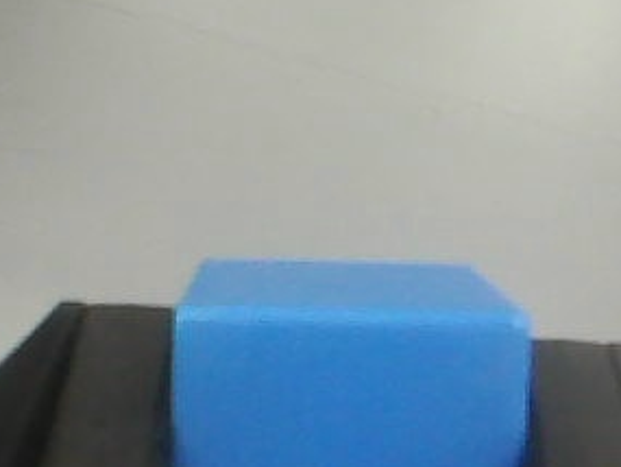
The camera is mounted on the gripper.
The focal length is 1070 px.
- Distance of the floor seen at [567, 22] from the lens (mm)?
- Roughly 1648mm.
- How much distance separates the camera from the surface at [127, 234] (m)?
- The surface at [127, 234] sits about 1.291m away.
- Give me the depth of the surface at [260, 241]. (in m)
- 1.302m.
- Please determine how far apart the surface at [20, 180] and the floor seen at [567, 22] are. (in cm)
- Estimated: 85.5cm.
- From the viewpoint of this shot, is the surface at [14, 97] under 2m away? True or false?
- True.
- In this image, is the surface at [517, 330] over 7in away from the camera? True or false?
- False.
